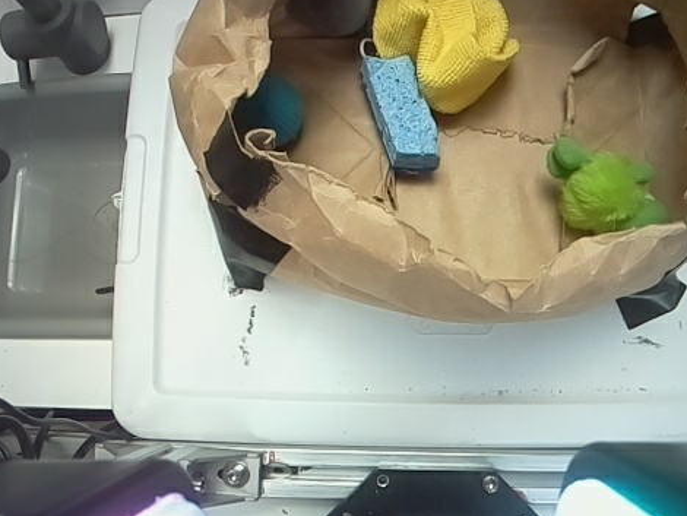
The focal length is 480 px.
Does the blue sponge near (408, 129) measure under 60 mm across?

Yep.

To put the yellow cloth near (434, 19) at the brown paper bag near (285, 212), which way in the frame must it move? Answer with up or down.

down

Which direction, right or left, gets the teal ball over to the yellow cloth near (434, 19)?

right

